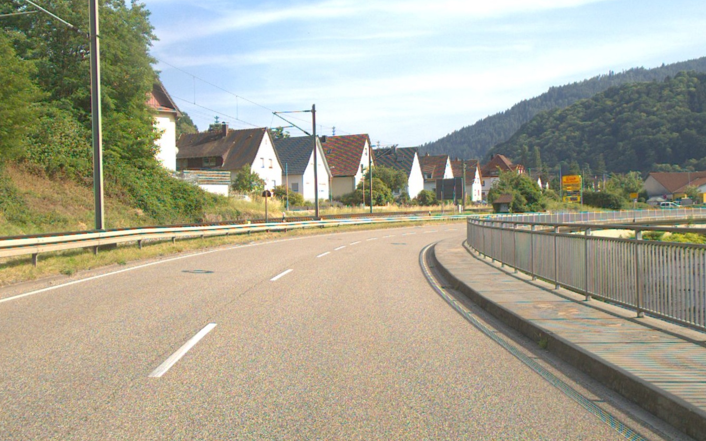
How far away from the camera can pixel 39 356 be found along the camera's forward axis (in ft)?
28.6

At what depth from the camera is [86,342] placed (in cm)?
971

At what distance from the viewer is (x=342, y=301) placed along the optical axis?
1522 centimetres

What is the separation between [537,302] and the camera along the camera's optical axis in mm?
13497

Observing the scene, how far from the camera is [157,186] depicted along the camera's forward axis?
52.1 meters

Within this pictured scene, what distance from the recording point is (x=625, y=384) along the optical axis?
7.81 meters

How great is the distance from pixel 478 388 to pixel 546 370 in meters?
1.27

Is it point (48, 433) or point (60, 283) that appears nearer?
point (48, 433)

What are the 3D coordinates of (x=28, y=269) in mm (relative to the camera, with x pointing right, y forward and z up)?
(-6633, 17144, -954)

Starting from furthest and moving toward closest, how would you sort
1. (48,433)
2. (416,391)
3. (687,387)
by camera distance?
(416,391) → (687,387) → (48,433)

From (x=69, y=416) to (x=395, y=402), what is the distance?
101 inches

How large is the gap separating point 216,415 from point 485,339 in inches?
206

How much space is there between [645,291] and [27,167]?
37754mm

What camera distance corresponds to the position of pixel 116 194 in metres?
47.9

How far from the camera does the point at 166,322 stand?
1170cm

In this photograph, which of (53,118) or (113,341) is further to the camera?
(53,118)

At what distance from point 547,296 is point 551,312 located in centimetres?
215

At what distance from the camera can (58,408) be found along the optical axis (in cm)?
644

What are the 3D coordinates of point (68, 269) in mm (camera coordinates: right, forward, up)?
(-6244, 18453, -1030)

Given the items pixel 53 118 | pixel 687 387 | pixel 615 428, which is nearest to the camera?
pixel 615 428

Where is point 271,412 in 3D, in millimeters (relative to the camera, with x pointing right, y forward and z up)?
(-624, 6520, -1412)

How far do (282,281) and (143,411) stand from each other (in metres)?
12.5

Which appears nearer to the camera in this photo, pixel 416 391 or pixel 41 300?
pixel 416 391
